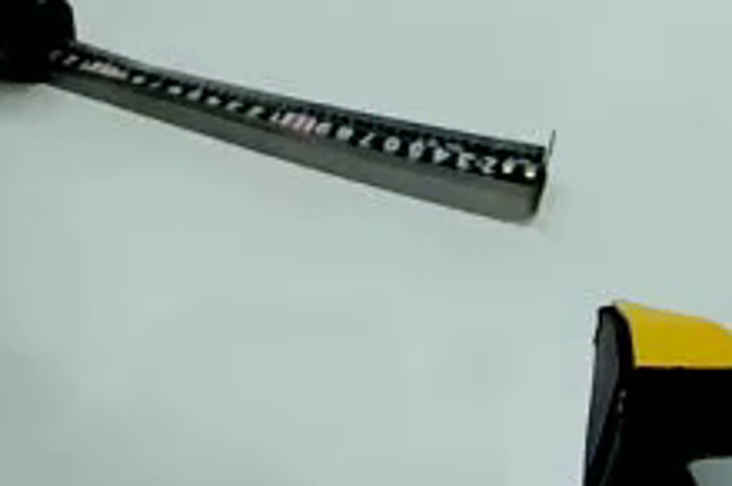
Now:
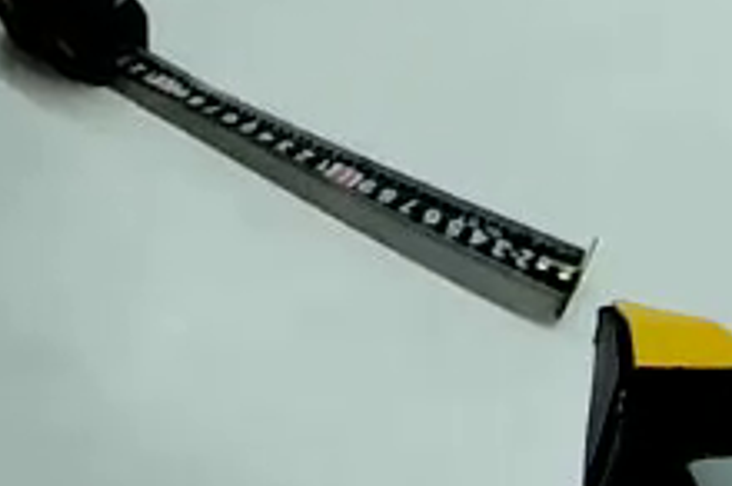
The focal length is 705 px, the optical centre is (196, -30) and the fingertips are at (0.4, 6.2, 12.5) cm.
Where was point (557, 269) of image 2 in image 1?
[522, 168]
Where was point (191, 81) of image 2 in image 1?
[127, 63]
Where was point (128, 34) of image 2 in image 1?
[56, 29]
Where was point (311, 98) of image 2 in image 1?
[244, 60]
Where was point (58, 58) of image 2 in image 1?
out of view
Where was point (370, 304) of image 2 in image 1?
[340, 243]
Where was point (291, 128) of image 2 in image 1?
[236, 89]
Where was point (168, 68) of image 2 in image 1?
[101, 54]
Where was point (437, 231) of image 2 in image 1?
[399, 157]
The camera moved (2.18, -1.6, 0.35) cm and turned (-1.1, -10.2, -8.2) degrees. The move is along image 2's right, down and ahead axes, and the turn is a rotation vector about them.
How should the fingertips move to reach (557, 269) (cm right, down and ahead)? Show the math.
Match in image 1: (522, 168)
Lens distortion: too large to triangulate
Depth ~ 20.7 cm
Right of the camera ~ 12.6 cm
Down from the camera ~ 10.4 cm
From the fingertips = (right, down, depth) - fingertips = (12.6, 10.4, 20.7) - (0.4, 6.2, 12.5) = (12.2, 4.2, 8.2) cm
Would the fingertips close on that exact spot? no
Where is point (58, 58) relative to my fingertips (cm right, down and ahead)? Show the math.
Match in image 1: out of view, so can't triangulate
Depth ~ 34.6 cm
Right of the camera ~ -6.9 cm
Down from the camera ~ 4.4 cm
From the fingertips = (right, down, depth) - fingertips = (-6.9, 4.4, 34.6) - (0.4, 6.2, 12.5) = (-7.3, -1.8, 22.1) cm
Would the fingertips close on that exact spot? no
